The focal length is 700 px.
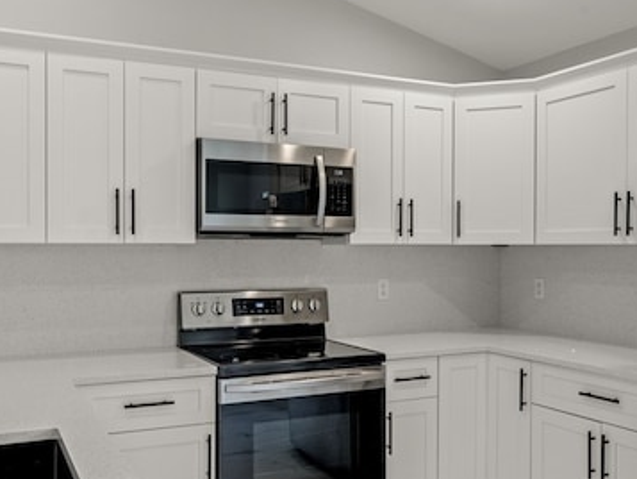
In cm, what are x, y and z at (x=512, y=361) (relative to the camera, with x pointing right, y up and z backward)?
(90, -57, -323)

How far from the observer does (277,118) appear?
3.22 metres

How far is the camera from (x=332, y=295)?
368 centimetres

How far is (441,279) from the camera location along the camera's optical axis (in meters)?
4.01

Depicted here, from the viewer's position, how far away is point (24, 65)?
9.04 feet

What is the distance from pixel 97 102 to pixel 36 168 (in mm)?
369

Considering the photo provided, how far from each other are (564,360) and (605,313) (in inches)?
26.6

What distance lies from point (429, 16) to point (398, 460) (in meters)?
2.26

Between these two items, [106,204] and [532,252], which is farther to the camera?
[532,252]

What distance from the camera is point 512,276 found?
4.10 meters

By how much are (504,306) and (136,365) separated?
2.31 metres

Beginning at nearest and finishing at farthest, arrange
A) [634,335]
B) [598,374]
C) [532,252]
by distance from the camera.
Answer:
[598,374], [634,335], [532,252]

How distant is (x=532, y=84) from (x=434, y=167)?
2.04ft

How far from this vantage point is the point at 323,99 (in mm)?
3342

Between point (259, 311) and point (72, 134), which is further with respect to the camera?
point (259, 311)

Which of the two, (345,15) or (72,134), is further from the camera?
(345,15)

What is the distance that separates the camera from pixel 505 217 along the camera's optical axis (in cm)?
359

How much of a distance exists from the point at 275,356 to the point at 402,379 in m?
0.63

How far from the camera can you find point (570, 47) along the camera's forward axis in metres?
3.71

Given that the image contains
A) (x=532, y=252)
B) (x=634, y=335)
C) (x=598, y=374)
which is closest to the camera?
(x=598, y=374)

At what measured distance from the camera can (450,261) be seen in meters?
4.04

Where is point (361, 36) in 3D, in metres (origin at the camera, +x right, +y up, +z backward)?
(0.23, 1.09, -3.78)

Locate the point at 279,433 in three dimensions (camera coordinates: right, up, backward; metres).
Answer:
(-0.16, -0.79, -2.82)
